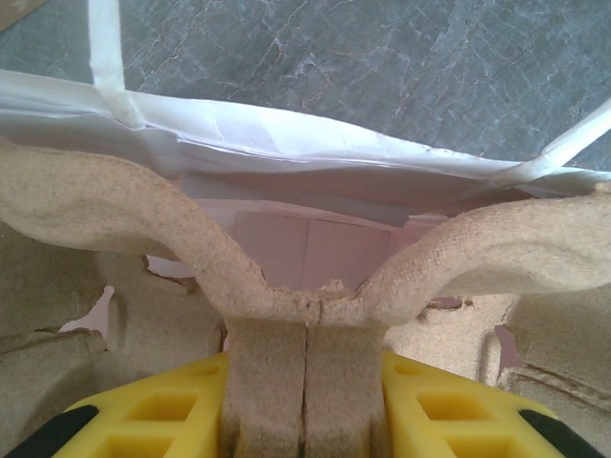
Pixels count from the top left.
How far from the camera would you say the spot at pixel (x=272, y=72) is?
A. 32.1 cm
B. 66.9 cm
A
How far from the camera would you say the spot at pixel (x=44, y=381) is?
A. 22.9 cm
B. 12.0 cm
B
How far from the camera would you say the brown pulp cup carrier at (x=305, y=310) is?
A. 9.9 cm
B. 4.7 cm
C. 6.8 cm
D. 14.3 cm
C
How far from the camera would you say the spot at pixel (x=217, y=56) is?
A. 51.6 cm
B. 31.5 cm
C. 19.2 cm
B
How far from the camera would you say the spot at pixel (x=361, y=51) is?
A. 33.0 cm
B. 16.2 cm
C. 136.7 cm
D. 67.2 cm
A
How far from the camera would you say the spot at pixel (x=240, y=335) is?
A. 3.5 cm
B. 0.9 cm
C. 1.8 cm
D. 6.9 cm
D
